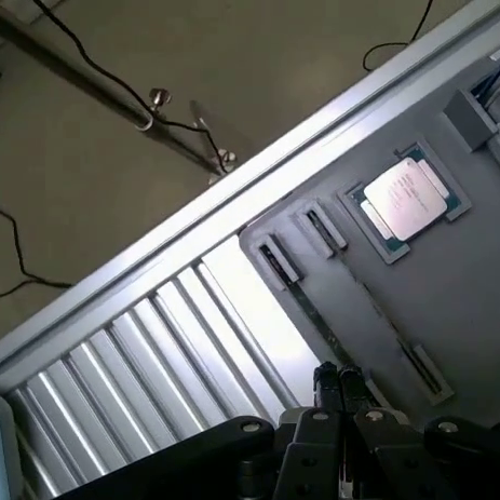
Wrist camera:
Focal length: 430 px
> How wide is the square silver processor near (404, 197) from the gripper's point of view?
That'd be about 1.5 inches.
